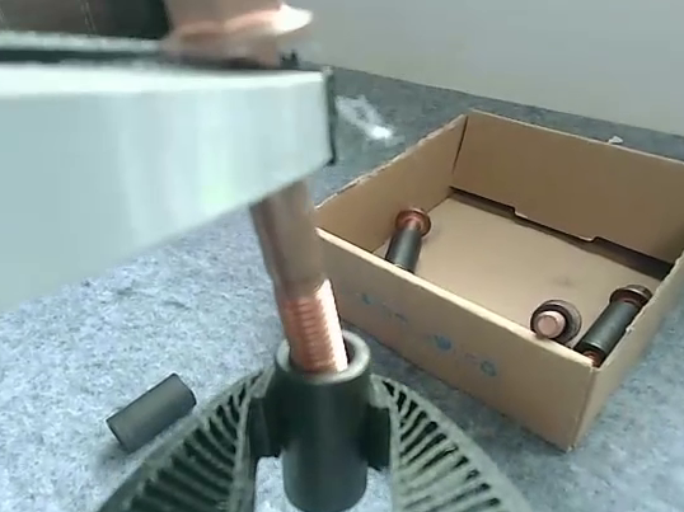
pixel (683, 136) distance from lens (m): 0.414
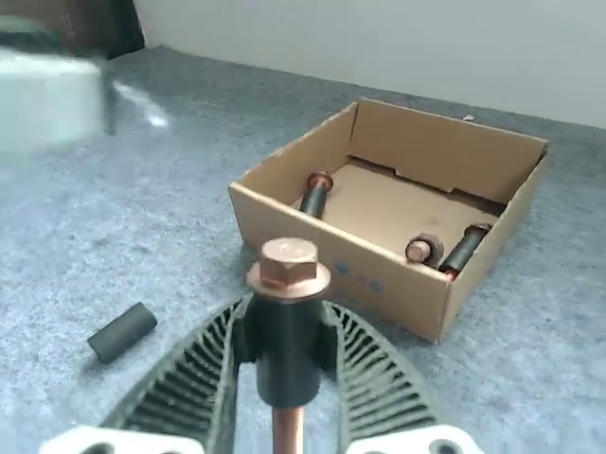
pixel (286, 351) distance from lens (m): 0.108
